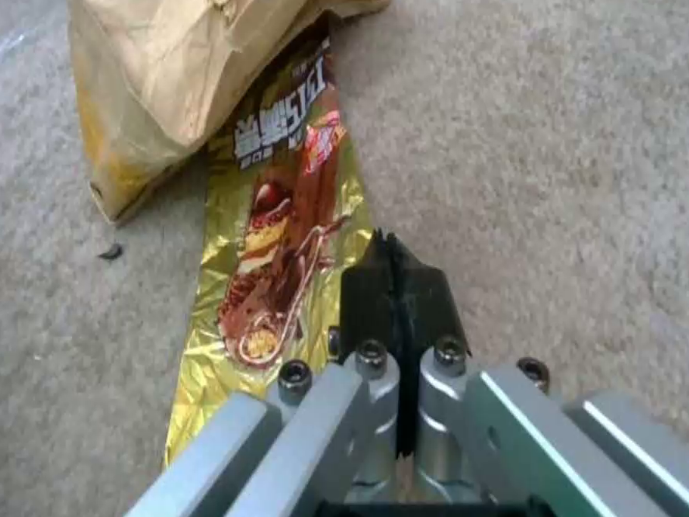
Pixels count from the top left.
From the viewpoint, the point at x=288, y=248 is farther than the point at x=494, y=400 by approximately 8.6 cm.
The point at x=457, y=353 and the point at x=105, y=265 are 17.5 cm apart.
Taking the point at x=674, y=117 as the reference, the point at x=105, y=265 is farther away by 2.7 cm.
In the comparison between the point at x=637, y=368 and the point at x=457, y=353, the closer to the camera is the point at x=457, y=353.
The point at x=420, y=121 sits 18.8 cm from the camera.
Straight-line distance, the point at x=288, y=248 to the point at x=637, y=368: 13.4 cm.
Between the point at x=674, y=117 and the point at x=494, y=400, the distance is 15.7 cm.
